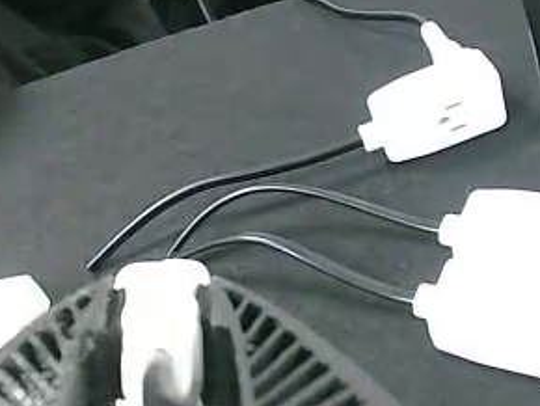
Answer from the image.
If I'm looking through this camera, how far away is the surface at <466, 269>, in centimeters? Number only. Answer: 26.8
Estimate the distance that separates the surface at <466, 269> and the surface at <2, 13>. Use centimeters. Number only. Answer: 32.7
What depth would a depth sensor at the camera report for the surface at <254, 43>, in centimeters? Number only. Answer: 41.0
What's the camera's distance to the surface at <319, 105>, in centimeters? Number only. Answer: 36.7
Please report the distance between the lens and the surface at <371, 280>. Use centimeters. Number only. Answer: 29.7
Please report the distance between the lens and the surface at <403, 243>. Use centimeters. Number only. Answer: 30.7
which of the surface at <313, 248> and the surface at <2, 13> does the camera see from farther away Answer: surface at <2, 13>
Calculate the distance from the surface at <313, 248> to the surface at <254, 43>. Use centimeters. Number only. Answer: 13.3
